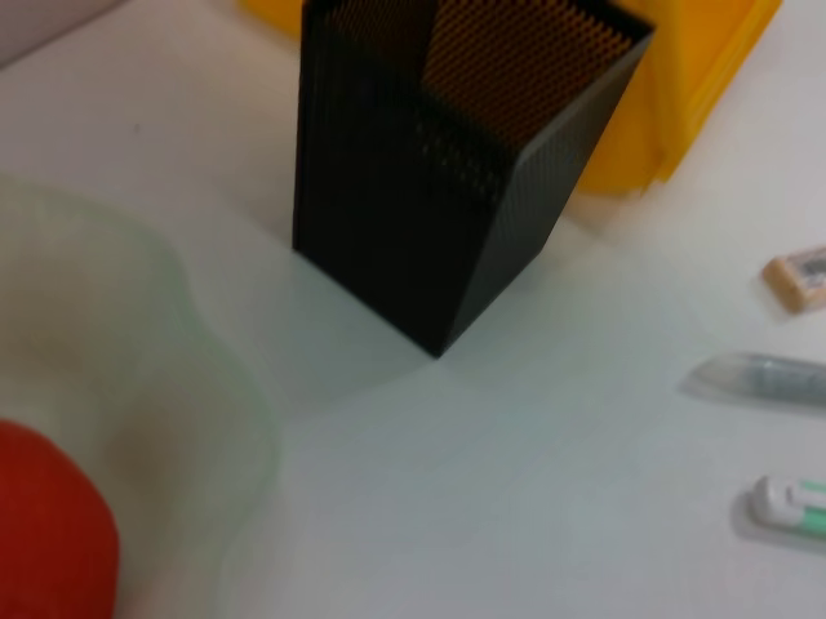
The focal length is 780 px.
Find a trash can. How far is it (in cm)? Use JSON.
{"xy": [704, 78], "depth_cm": 31.9}
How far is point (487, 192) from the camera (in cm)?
22.1
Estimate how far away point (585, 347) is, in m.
0.31
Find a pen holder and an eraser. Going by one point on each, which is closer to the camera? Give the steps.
Pen holder: pixel (439, 169), depth: about 22.6 cm
Eraser: pixel (800, 274), depth: about 33.1 cm
Depths: 22.6 < 33.1
Closer: pen holder
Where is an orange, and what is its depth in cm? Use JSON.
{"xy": [52, 534], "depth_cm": 18.6}
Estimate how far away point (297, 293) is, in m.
0.30
